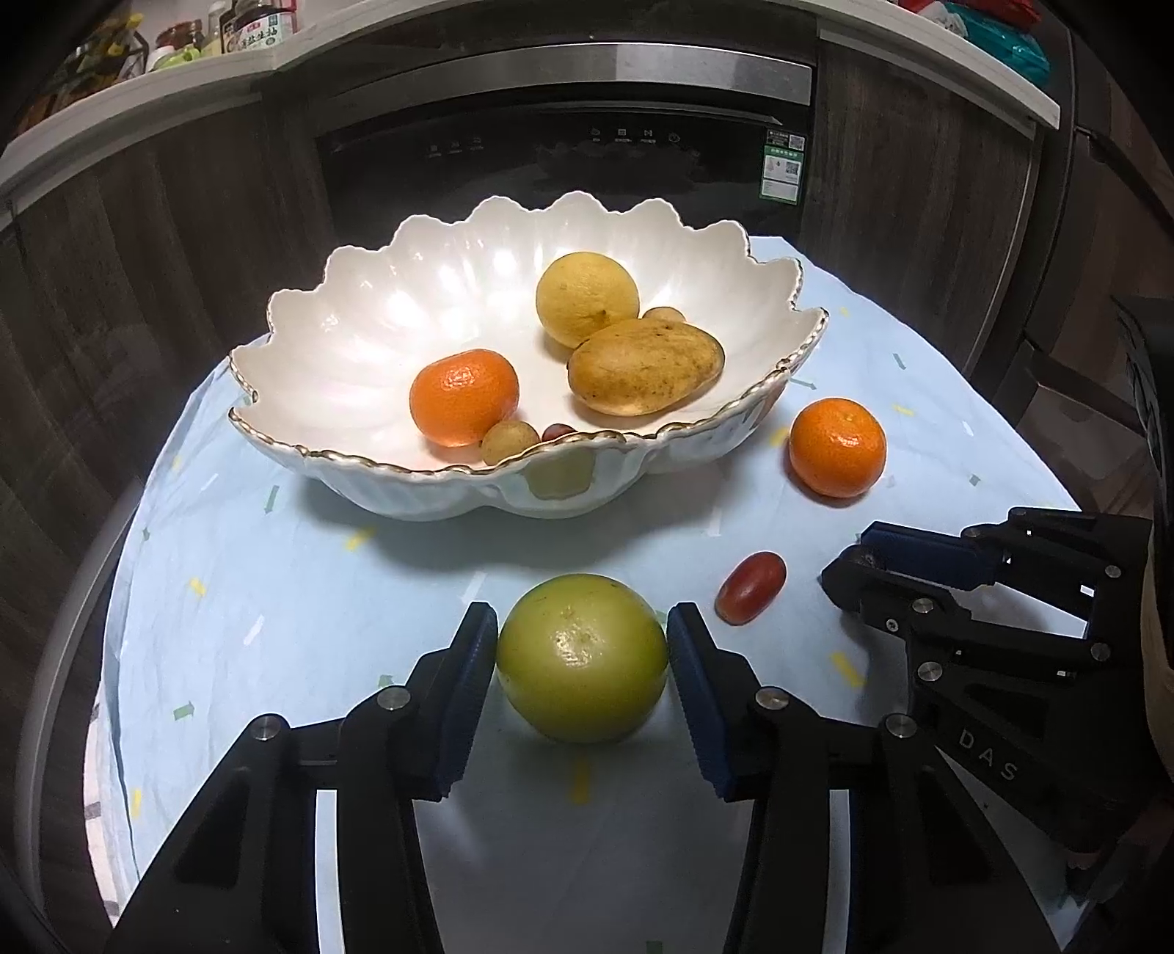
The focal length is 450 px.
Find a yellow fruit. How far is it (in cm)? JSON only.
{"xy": [585, 293], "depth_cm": 20.0}
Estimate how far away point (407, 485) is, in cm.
11.1
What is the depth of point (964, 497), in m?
0.167
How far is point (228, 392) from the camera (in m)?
0.245
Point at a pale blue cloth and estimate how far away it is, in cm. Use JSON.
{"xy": [263, 594], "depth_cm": 15.0}
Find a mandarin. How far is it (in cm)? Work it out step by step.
Position in the image: (467, 392)
Edges: (411, 416), (518, 381)
Size in pixels = √((518 − 411)² + (416 − 381)²) = 113 px
True size ≈ 4.5 cm
Distance = focal length × true size / size in pixels = 450 × 4.5 / 113 = 17.9 cm
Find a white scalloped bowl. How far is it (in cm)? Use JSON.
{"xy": [328, 382], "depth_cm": 20.4}
